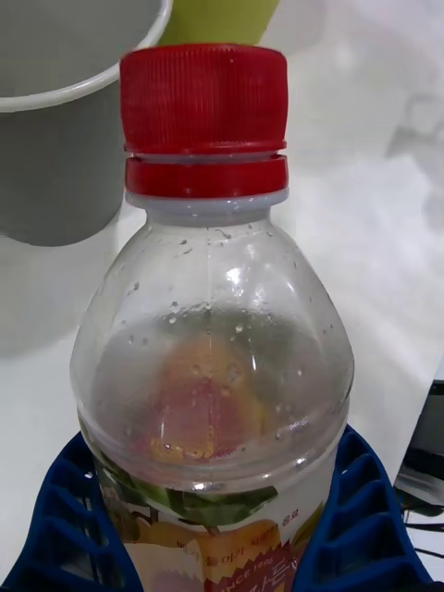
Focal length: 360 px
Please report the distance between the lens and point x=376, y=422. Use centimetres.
Roughly 41.9 centimeters from the viewpoint.
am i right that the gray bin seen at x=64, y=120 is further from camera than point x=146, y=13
No.
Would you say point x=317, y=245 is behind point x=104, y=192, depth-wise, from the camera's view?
Yes.
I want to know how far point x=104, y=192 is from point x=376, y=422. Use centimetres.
Looks like 38.2 centimeters.
